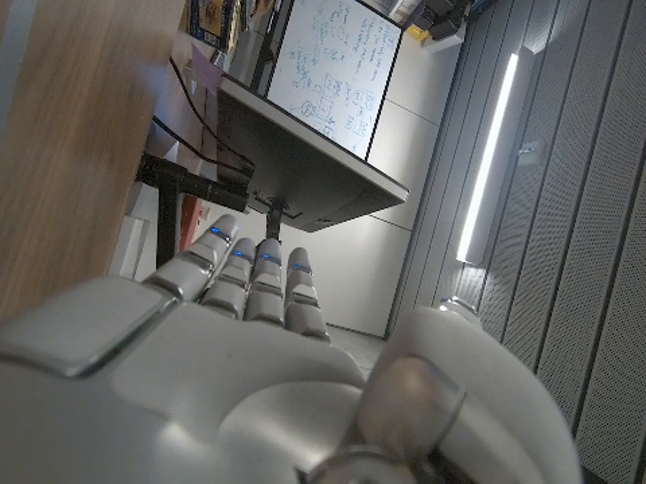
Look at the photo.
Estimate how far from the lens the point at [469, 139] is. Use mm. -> Around 2172 millimetres.
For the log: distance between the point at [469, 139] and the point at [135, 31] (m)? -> Around 2.288 metres.
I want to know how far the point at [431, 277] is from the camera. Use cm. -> Around 210.7 centimetres.
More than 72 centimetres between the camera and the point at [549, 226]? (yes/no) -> Yes.
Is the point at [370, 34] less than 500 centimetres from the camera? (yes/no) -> Yes.
